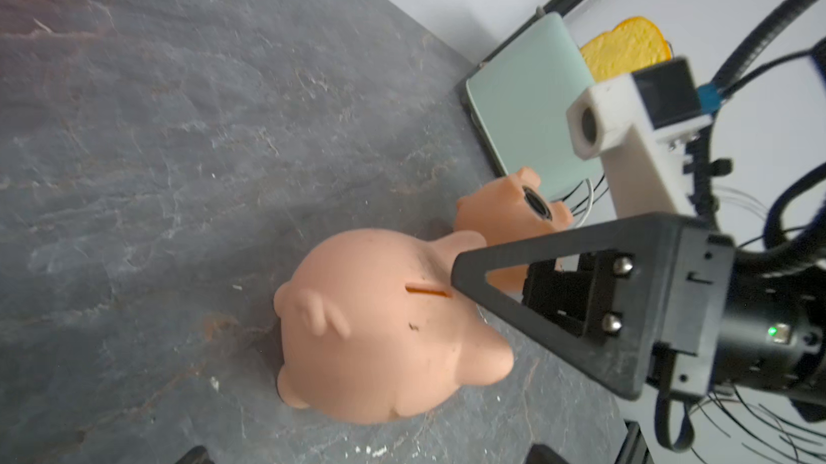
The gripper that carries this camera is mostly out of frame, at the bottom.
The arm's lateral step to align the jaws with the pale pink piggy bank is 0.008 meters to the right.
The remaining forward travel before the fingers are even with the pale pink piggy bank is 0.054 meters.
